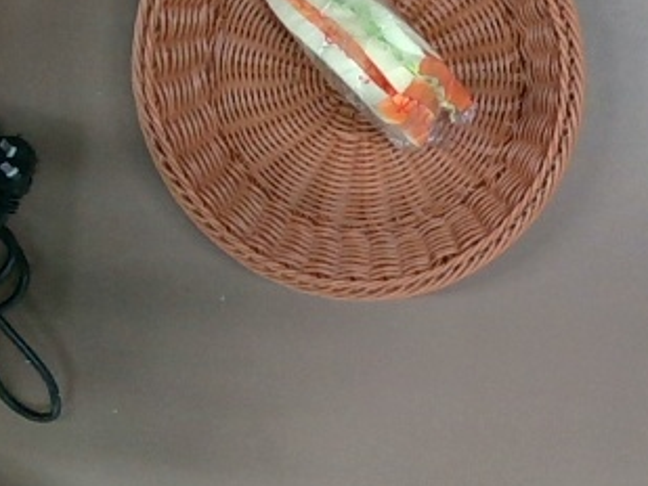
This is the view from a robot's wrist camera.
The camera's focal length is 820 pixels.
distance the sandwich @ (363, 49) to point (481, 300) ... 23.2 centimetres
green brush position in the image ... Can't see any green brush
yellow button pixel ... Not in this picture
the round reddish-brown basket @ (225, 158) z-depth ... 59.4 centimetres
